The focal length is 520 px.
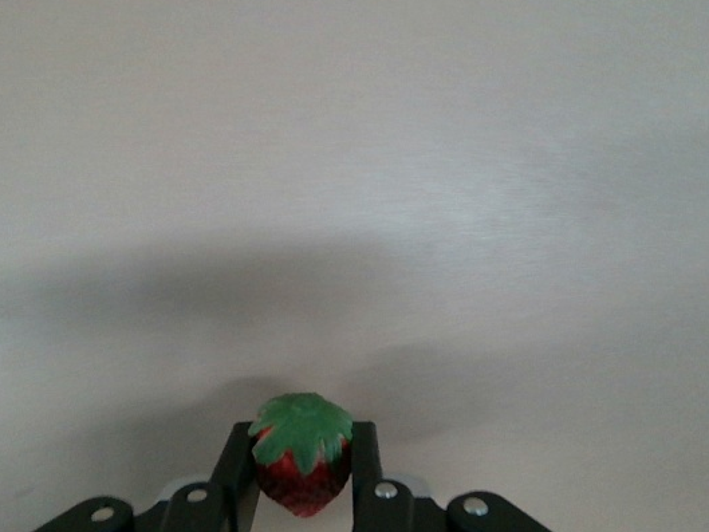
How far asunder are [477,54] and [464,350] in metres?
0.114

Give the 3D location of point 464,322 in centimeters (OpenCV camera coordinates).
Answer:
(4.2, 2.2, 20.1)

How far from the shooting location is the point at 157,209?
0.641 ft

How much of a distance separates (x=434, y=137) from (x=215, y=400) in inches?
5.17

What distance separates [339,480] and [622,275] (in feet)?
0.446

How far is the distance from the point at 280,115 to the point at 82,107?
2.99 inches

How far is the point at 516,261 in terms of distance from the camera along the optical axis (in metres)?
0.202

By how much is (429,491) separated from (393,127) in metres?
0.132

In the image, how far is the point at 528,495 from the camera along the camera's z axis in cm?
20.4

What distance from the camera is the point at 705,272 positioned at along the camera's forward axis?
0.673ft

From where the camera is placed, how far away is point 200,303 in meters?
0.197

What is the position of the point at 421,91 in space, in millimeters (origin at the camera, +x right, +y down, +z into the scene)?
(26, -67, 199)

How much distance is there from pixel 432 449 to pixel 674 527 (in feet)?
0.332

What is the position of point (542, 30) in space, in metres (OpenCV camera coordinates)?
(0.072, -0.091, 0.200)

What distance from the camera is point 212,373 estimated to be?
197mm

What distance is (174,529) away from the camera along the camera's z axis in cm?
10.2

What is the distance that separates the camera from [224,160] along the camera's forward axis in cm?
19.6

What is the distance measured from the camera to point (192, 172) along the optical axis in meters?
0.196
